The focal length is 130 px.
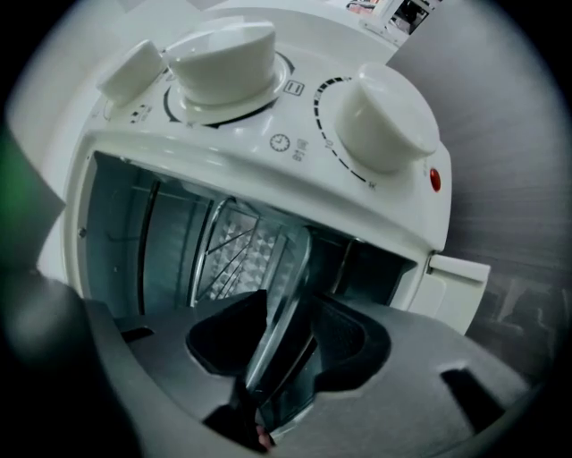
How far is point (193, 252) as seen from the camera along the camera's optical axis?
224 millimetres

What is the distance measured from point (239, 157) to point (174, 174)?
4.2cm

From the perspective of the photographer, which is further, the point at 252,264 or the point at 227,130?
the point at 252,264

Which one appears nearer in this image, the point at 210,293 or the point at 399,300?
the point at 399,300

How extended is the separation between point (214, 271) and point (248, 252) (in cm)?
9.5

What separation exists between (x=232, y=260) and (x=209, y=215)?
0.12m

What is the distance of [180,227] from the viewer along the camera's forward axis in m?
0.21

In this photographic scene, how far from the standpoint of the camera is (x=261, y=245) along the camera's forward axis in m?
0.29

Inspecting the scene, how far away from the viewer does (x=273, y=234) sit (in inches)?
11.44

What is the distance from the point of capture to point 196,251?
22.5 centimetres

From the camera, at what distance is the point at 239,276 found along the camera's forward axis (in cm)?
28.7

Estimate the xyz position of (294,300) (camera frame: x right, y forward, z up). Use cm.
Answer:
(0.5, 9.6, -5.7)

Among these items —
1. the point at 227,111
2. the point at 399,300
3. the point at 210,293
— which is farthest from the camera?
the point at 210,293

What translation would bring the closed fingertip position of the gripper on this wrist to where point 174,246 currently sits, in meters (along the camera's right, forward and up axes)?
(-0.206, 0.102, 0.014)

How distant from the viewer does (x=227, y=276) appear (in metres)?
0.28

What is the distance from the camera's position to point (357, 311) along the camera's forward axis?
0.194 ft

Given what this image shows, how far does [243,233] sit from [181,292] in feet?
0.61

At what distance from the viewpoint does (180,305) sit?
22.0 centimetres

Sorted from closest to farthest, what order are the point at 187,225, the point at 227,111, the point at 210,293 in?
the point at 227,111 < the point at 187,225 < the point at 210,293

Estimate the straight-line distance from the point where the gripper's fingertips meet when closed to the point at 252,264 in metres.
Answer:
0.20

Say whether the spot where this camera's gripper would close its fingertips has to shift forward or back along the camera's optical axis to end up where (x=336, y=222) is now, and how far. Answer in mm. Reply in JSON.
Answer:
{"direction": "back", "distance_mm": 56}

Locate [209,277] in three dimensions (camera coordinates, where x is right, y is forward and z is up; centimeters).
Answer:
(-18.2, 27.6, -12.1)

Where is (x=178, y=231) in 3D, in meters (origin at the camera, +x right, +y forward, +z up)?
(-0.202, 0.209, -0.010)

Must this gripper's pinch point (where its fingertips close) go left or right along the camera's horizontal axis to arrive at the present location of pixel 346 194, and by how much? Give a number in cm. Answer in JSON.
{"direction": "right", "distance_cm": 2.6}

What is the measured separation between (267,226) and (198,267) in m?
0.16

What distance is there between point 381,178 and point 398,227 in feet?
0.07

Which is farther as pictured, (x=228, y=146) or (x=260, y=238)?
(x=260, y=238)
